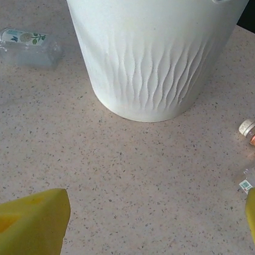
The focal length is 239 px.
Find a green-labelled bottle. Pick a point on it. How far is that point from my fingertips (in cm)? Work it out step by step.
Where the fingertips would meet: pixel (157, 200), depth ≈ 9.3 cm
Green-labelled bottle: pixel (13, 45), depth ≈ 42.7 cm
Ahead = object depth − fingertip depth = 42.7 − 9.3 = 33.4 cm
Right of the fingertips ≈ -25.5 cm
Down from the fingertips ≈ -15.4 cm
Straight-line distance = √(ahead² + right² + down²) = √(33.4² + (-25.5)² + (-15.4)²) = 44.8 cm
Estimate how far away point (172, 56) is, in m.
0.27
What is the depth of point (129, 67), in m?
0.29
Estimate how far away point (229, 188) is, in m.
0.37
